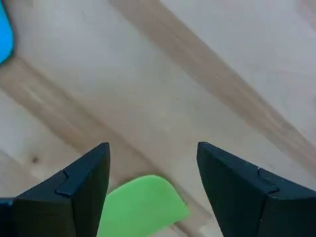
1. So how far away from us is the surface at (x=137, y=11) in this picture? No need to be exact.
5 inches
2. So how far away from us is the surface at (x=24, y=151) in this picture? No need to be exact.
5 inches
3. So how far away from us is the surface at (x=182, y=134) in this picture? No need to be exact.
5 inches
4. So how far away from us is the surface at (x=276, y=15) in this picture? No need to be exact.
5 inches
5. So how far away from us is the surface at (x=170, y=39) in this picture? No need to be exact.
5 inches
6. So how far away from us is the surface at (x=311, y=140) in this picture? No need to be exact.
5 inches
